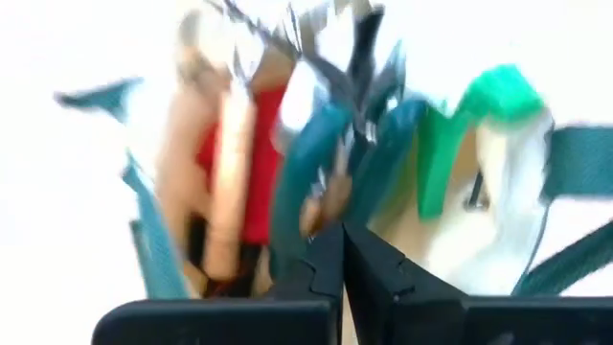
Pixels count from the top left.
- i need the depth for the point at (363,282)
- 7.6 centimetres
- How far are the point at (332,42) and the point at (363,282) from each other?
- 7.1 centimetres
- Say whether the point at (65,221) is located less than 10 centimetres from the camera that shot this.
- no
